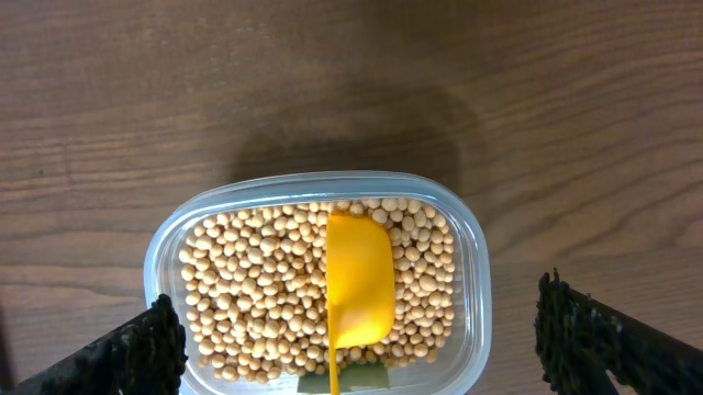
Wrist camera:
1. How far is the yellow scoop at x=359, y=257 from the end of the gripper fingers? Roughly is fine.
around 7 cm
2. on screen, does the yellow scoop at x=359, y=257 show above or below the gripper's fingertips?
above
